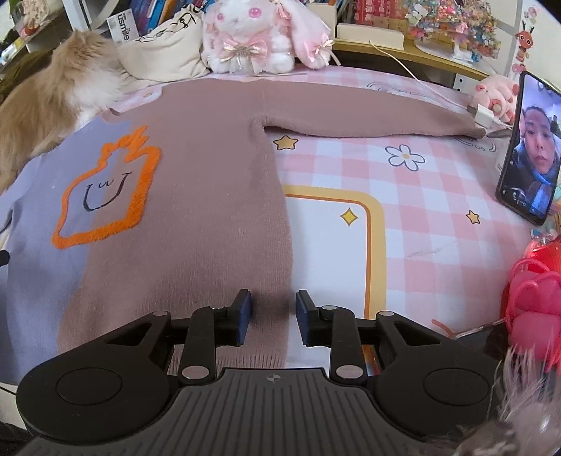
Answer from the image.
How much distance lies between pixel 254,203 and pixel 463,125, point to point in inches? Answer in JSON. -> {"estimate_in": 11.6}
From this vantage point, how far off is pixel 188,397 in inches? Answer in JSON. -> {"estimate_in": 1.9}
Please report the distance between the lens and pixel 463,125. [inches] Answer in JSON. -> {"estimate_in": 9.9}
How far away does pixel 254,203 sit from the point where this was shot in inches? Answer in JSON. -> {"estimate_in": 8.3}
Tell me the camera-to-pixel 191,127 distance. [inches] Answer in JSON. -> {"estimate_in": 11.5}
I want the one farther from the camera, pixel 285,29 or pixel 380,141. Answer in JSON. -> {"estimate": "pixel 285,29"}
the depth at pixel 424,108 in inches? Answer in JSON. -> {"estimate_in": 11.0}
